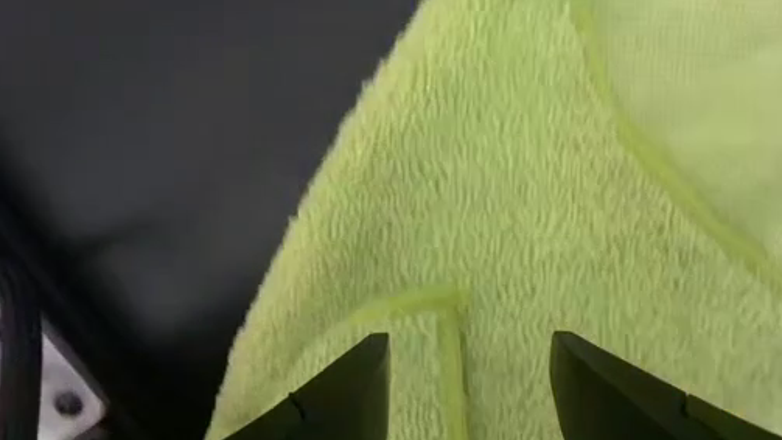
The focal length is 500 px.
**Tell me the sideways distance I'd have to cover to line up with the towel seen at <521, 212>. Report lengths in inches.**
right by 0.7 in

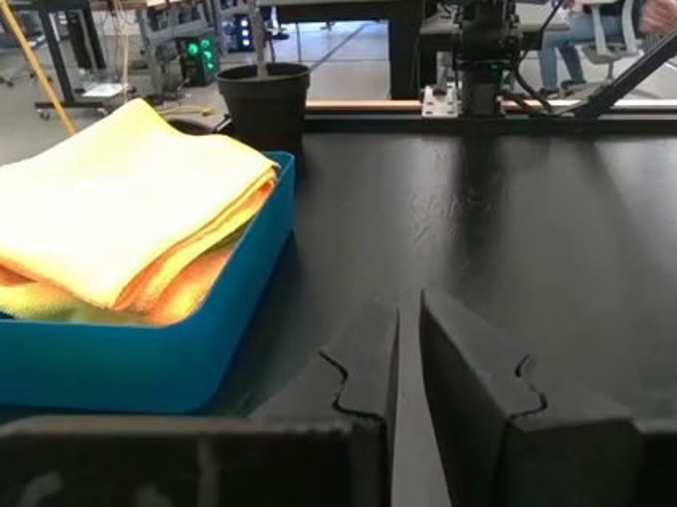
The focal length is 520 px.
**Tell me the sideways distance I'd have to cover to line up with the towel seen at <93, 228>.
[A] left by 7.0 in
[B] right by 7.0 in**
A

